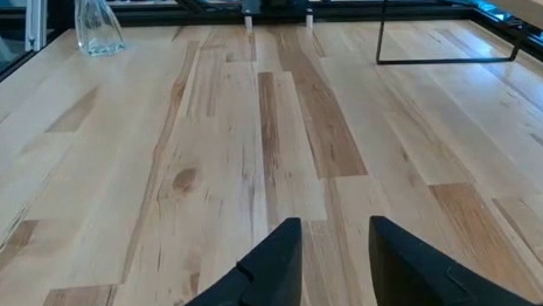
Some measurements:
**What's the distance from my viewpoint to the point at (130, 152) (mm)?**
roughly 358 mm

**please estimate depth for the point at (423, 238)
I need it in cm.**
roughly 25.5 cm

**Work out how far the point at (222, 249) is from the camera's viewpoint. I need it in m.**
roughly 0.255 m

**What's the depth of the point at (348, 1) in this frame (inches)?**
roughly 28.0 in

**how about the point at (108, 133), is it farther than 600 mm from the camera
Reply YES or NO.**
NO

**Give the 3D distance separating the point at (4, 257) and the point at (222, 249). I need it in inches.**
roughly 5.6 in

